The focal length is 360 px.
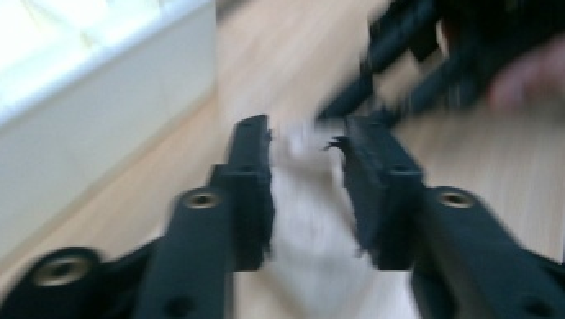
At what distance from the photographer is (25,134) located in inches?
5.46

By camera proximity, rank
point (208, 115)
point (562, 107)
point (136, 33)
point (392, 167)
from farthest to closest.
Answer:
1. point (562, 107)
2. point (208, 115)
3. point (136, 33)
4. point (392, 167)

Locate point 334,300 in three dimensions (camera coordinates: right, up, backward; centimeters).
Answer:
(2.4, -6.5, -16.5)

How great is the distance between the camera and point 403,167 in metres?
0.075

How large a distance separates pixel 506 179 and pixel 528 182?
1.3 cm

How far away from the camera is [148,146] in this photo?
0.204 metres

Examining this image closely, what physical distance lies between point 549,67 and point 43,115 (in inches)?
9.01

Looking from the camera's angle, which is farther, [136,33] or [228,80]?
[228,80]

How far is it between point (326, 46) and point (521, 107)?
0.472 feet

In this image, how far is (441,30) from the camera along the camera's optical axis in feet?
0.656

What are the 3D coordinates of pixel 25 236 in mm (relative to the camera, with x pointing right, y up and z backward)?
(-123, -37, -170)

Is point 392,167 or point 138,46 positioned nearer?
point 392,167

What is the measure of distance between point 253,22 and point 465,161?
18.4 cm

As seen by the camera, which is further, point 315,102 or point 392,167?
point 315,102

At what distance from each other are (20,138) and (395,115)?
0.169 m

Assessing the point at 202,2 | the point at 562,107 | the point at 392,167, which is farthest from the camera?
the point at 562,107

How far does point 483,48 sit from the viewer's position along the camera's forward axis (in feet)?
0.548

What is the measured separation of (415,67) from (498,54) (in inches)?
3.84

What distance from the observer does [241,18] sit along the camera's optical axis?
0.278 metres

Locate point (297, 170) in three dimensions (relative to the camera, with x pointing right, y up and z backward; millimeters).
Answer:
(8, -6, -203)

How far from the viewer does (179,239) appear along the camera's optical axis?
0.059m

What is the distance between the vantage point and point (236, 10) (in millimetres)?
283

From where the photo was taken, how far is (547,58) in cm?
16.8
